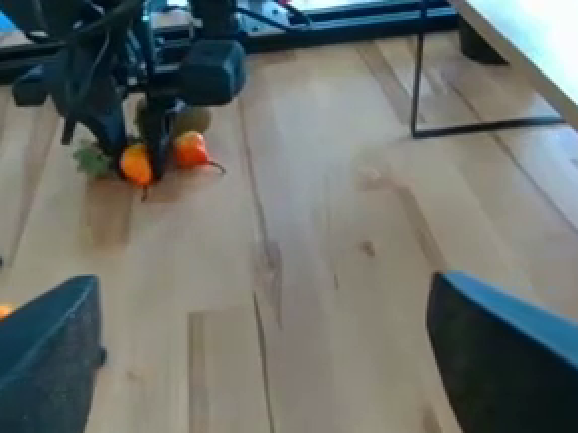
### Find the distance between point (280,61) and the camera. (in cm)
73.5 cm

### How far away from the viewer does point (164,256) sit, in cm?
46.7 cm

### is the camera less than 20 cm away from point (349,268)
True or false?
false

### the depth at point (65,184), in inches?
21.7 in

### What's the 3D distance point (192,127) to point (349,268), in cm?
21.6 cm

